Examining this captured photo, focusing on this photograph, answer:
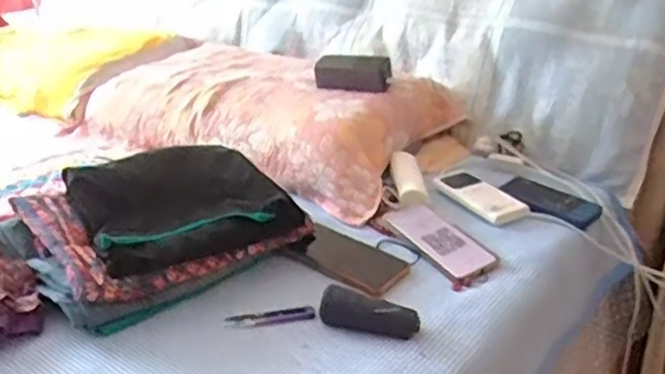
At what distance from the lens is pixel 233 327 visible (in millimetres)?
733

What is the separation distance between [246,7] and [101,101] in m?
0.44

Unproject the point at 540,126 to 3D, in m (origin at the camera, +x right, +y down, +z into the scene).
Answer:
(0.359, -0.104, 1.134)

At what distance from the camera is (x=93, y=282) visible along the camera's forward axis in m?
0.70

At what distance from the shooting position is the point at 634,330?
1035mm

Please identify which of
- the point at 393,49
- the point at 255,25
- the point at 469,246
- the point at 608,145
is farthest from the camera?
the point at 255,25

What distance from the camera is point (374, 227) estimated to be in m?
0.93

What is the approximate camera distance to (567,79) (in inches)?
44.36

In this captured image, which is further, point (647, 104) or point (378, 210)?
point (647, 104)

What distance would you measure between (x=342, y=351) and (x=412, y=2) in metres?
0.83

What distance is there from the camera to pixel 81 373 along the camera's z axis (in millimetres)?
661

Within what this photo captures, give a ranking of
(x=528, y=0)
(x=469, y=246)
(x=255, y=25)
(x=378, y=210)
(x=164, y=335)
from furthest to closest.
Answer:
(x=255, y=25) → (x=528, y=0) → (x=378, y=210) → (x=469, y=246) → (x=164, y=335)

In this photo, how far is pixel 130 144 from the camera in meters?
1.22

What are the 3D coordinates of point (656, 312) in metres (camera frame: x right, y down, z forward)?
(0.482, 0.187, 0.974)

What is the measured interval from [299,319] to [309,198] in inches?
11.38

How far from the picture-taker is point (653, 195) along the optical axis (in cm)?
123.5

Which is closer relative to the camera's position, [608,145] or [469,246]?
[469,246]

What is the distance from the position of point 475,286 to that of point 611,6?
58.7 centimetres

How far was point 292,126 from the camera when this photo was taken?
104.7 cm

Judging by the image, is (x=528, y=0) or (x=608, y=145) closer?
(x=608, y=145)

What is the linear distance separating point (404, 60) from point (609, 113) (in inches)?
16.31

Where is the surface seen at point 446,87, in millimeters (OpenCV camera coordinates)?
(212, -184, 1213)

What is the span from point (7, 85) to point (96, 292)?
95.8cm
